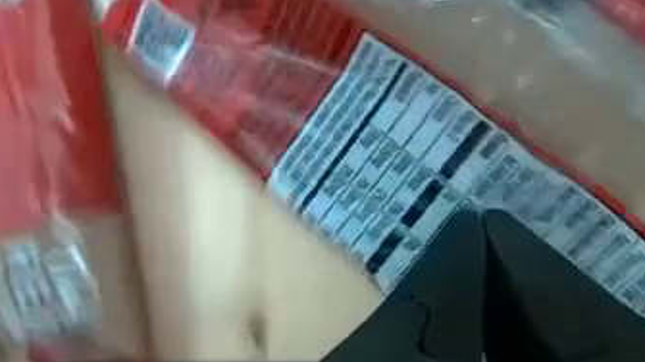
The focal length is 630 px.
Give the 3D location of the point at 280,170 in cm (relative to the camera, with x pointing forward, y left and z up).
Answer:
(12.9, 0.8, 0.2)

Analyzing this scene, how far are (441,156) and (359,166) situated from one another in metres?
0.016

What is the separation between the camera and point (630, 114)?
11.1 centimetres

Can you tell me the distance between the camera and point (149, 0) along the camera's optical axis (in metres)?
0.141

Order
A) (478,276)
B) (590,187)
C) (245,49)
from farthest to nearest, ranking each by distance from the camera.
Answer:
1. (245,49)
2. (590,187)
3. (478,276)

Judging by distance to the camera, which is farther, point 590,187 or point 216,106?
point 216,106

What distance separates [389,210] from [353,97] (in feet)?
0.077

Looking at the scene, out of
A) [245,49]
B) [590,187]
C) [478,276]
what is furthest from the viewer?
[245,49]

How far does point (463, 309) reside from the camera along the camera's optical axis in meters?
0.070

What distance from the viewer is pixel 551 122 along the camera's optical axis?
0.375 feet

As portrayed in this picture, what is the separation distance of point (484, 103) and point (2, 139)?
102 mm

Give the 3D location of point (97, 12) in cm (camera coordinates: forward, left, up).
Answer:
(14.9, 5.1, 3.9)

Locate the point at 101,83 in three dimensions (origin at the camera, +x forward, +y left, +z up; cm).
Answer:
(14.9, 4.9, 2.2)

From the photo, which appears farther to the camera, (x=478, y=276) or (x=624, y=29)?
(x=624, y=29)

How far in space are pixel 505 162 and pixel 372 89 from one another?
0.030 meters

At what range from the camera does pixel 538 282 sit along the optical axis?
0.075 metres

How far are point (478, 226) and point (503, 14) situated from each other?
0.046 m

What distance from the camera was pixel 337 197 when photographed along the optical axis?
12.5cm

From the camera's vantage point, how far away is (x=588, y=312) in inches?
2.62

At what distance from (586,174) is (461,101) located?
0.090ft

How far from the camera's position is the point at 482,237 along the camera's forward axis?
0.091 meters

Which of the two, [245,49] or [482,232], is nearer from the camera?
[482,232]

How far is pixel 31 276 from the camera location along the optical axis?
137mm
